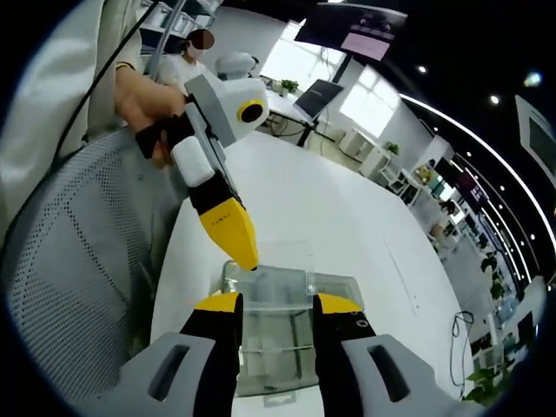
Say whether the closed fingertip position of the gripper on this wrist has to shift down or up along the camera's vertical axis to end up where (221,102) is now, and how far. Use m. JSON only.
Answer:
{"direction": "up", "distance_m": 0.153}

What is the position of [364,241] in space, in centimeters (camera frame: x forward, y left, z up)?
(46.4, -23.6, -8.1)

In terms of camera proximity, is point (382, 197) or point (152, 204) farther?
point (382, 197)

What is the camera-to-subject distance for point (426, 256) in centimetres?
62.9

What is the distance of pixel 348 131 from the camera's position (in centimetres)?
439.2

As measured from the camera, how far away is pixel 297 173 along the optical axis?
57.7 centimetres

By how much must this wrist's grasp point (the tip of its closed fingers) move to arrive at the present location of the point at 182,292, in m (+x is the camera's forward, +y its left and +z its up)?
(0.072, 0.127, -0.041)

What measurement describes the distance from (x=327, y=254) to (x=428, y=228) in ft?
6.53

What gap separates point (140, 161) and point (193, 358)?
0.24 metres

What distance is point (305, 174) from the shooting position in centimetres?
59.8

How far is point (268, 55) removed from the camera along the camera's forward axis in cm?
313.3

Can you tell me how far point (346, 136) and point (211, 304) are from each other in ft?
16.67

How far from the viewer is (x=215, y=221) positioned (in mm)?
108

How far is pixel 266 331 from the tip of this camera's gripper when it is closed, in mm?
127

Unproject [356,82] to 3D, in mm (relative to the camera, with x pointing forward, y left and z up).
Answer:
(3582, -2025, 3369)

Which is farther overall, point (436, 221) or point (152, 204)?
point (436, 221)

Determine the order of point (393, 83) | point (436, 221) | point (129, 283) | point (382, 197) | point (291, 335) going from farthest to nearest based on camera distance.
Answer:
point (393, 83), point (436, 221), point (382, 197), point (291, 335), point (129, 283)

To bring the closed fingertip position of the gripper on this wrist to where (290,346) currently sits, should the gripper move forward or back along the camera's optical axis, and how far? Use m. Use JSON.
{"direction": "forward", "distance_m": 0.076}

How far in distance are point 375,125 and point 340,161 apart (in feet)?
6.69

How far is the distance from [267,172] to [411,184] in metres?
3.37

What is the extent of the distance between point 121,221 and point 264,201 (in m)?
0.29

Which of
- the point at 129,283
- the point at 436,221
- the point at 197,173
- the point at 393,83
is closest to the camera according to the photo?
the point at 197,173

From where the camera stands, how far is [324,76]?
11.479 feet

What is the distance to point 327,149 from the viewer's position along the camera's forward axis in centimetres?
384.2

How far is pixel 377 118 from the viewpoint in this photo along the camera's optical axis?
13.582 ft

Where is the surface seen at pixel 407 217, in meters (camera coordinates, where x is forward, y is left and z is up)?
(0.866, -0.741, -0.029)

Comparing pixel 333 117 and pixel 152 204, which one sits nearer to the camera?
pixel 152 204
